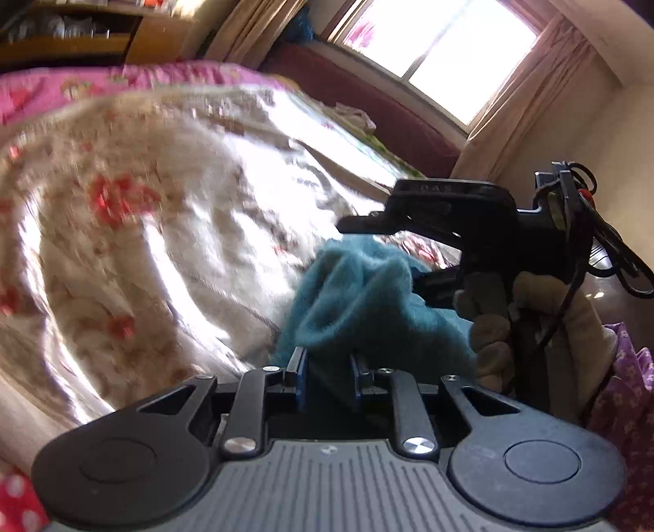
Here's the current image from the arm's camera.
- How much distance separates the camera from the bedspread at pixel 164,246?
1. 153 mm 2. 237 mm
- 2. 237 mm
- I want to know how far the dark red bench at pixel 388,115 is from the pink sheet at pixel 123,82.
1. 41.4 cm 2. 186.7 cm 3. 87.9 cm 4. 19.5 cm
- 2. 186.7 cm
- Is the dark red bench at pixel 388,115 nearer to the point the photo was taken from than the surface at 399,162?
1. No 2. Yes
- 1. No
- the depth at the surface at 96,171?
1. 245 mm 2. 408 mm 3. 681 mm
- 1. 245 mm
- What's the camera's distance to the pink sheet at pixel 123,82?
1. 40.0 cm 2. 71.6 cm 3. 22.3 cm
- 1. 40.0 cm
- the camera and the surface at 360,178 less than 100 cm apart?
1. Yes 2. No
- 1. Yes
